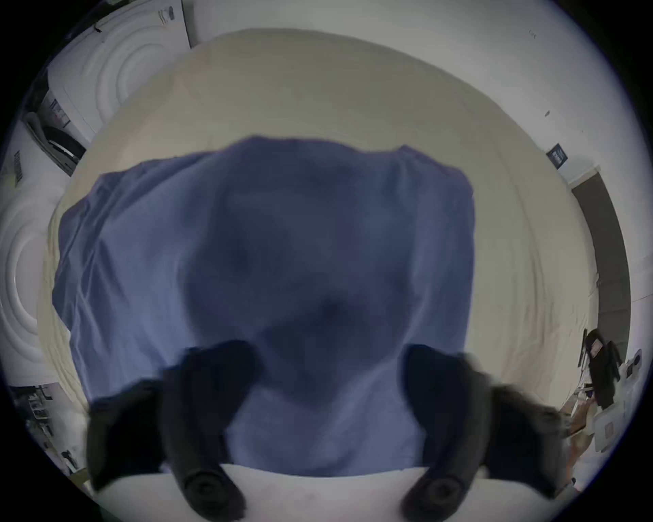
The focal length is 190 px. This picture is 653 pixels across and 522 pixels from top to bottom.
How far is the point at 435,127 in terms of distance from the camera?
0.651 ft

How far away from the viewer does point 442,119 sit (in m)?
0.211

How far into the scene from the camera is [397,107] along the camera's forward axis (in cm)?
19.7

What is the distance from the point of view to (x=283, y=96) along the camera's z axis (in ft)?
0.590

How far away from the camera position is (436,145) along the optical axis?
0.618ft

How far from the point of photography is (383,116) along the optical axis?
187mm

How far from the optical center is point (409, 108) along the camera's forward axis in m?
0.202

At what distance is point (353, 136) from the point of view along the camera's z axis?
0.590 ft

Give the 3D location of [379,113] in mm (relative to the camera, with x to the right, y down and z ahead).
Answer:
(65, -185, 188)

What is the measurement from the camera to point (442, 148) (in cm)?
18.9
